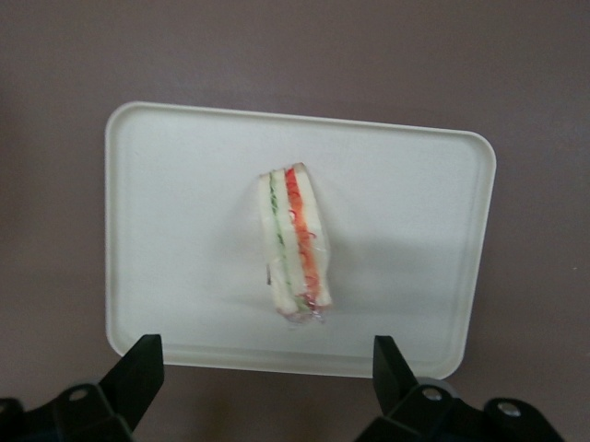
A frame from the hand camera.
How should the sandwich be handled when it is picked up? It should be grasped gently by its sides so that the soft bread and filling are not crushed.
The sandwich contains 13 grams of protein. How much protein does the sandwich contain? 13 grams
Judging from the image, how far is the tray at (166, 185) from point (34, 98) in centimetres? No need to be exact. 15 centimeters
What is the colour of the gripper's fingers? The gripper's fingers are black.
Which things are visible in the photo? The photo shows a wrapped sandwich, a tray, the surface beneath it and two gripper fingers.
